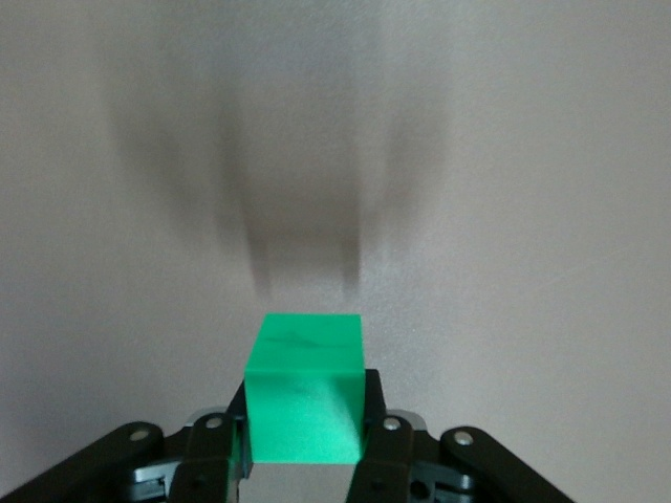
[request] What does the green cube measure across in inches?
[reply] 1.3 inches
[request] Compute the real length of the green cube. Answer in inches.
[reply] 1.9 inches
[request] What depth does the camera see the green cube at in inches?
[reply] 4.5 inches
